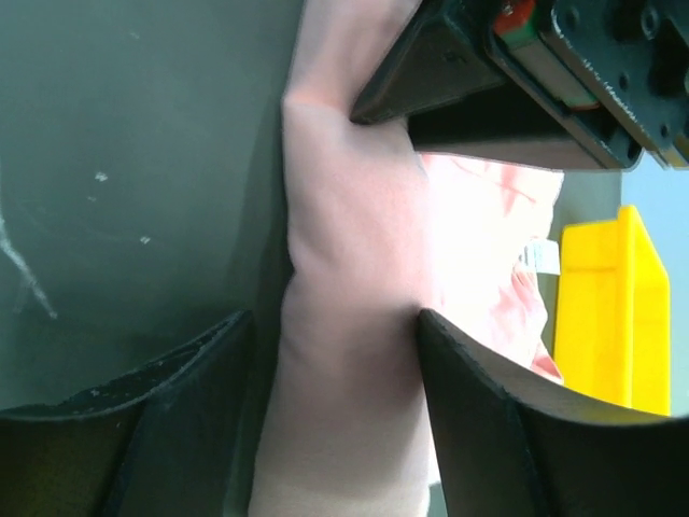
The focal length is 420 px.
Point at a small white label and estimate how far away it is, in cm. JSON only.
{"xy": [539, 255], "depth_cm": 31.9}
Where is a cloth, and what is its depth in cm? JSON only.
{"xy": [398, 232], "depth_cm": 14.7}
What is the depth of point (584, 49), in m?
0.081
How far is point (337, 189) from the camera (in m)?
0.147
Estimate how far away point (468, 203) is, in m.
0.241
